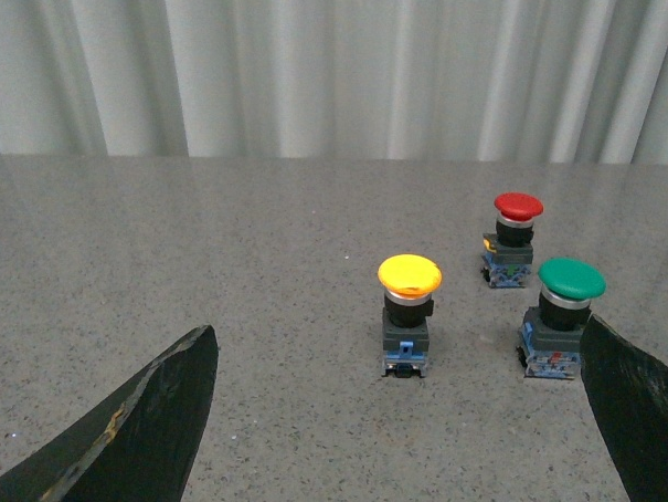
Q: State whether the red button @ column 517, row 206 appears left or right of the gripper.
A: right
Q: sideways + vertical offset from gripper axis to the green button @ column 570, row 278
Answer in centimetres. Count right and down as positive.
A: (12, 8)
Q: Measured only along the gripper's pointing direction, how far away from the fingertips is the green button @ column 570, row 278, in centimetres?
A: 14
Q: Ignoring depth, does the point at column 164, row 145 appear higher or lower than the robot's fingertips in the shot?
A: higher
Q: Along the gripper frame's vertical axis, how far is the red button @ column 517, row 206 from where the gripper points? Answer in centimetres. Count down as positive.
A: 8
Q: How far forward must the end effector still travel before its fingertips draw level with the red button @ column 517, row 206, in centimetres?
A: 24
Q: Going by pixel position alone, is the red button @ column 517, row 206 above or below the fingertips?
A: above
